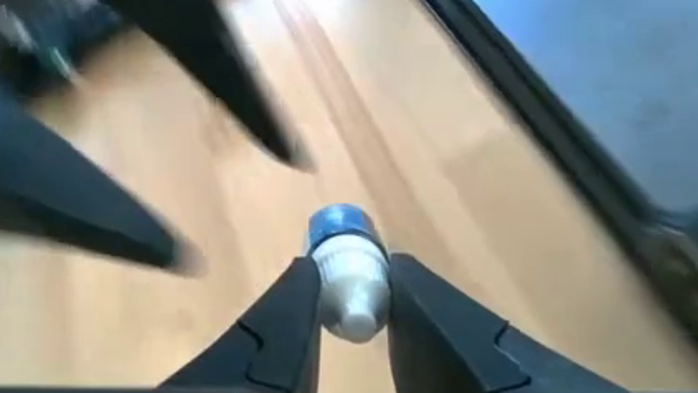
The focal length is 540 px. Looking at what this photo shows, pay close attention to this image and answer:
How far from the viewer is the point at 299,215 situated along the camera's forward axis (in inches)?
13.75

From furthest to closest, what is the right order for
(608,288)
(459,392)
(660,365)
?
(608,288), (660,365), (459,392)

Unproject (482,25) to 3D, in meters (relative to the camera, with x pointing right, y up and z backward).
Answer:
(0.087, 0.114, -0.365)

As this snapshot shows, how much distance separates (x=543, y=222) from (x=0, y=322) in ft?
1.316

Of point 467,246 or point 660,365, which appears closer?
point 660,365

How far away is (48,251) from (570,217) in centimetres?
38.1

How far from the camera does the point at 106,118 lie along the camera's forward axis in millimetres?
459

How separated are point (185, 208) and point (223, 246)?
50 millimetres

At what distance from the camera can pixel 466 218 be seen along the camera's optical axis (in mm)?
314

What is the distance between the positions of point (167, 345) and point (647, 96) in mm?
1103

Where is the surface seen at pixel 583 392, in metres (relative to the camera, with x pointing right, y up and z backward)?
(0.025, -0.021, -0.060)

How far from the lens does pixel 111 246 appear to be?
0.462ft

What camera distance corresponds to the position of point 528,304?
0.284 meters

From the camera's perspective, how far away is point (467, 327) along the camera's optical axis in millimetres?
76

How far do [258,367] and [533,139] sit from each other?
0.955 feet

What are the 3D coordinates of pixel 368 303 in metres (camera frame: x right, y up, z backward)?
(0.003, -0.019, -0.096)

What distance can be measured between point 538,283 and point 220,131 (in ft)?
0.815

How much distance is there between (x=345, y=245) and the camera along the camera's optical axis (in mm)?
109

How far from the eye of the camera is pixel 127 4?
105 mm

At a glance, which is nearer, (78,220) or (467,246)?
(78,220)

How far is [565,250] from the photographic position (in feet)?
0.954

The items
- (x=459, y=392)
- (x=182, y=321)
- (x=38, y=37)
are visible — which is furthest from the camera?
(x=38, y=37)

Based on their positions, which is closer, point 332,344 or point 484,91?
point 332,344
